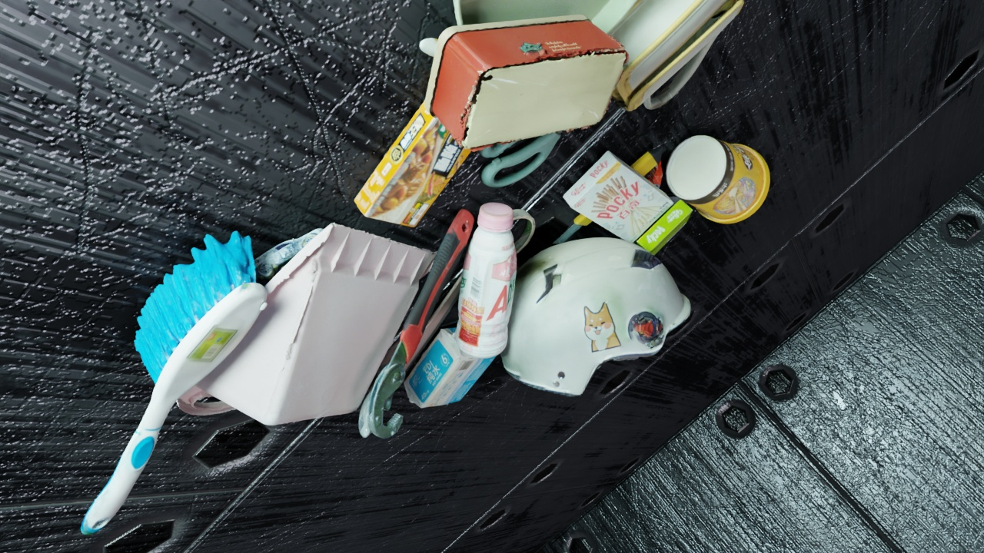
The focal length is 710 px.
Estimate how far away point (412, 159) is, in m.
0.68
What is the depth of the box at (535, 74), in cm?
61.8
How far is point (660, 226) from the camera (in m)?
1.11
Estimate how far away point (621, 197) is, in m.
0.94
